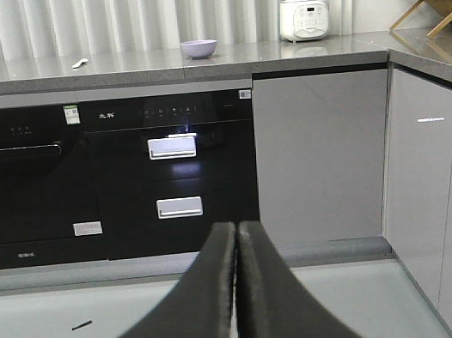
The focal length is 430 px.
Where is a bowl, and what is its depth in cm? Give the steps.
Position in the image: (197, 49)
Edges: (182, 50), (215, 48)
Size in the image = √((215 − 182)² + (50 − 48)²) = 33 px
Physical size ≈ 11.8 cm
Depth = focal length × physical size / size in the image = 430 × 11.8 / 33 = 153.8 cm
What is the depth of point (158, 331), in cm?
6.7
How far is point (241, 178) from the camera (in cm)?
157.2
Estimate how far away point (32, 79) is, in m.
1.41
